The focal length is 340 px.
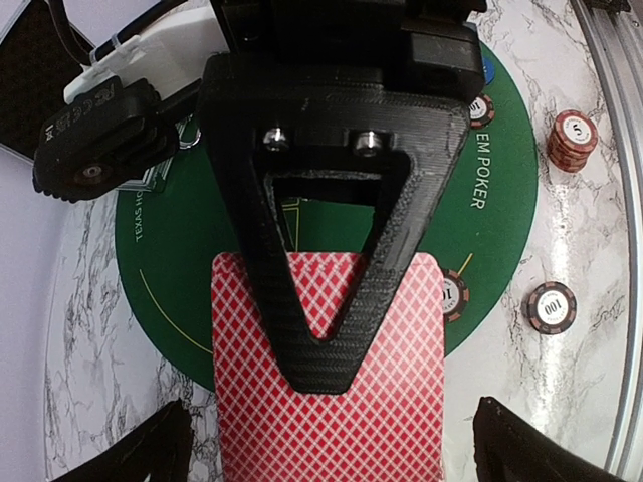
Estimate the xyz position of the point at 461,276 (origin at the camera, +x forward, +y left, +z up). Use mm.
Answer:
(246, -103, -22)

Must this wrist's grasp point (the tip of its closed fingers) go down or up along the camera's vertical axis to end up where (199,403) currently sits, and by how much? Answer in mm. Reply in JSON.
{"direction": "down", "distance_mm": 98}

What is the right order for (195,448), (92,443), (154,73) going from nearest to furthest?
1. (154,73)
2. (195,448)
3. (92,443)

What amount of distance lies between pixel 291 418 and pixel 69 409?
485mm

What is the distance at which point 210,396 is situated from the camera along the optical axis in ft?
0.95

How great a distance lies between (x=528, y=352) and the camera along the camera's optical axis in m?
0.22

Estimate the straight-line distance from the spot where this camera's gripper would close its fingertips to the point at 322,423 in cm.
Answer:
1.1

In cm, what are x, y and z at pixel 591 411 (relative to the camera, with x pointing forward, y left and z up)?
(18.9, -20.7, -12.8)

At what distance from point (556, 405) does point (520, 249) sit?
0.13 meters

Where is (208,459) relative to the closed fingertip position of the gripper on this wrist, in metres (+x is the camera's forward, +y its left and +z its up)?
(0.182, 0.118, -0.155)

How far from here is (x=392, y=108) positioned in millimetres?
70

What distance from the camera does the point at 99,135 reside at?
8.4 centimetres

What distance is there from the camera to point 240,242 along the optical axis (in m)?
0.08

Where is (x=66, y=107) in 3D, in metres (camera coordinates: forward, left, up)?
(0.084, 0.088, 0.047)

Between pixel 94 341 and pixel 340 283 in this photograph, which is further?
pixel 94 341

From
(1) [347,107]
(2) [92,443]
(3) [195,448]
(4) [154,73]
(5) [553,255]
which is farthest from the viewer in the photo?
(2) [92,443]

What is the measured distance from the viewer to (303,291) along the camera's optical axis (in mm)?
88

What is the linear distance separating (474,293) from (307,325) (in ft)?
0.64

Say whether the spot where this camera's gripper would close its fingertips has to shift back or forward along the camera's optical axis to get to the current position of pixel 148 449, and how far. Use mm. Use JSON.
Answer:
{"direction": "back", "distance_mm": 27}

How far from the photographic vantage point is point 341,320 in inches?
3.21

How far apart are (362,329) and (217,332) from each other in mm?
39

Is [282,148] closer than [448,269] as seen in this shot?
Yes

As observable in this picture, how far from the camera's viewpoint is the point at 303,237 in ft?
0.96

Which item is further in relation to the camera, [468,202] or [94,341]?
[94,341]

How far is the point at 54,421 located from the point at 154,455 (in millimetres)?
523

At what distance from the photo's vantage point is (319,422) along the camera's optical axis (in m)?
0.08

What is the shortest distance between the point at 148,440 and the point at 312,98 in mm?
92
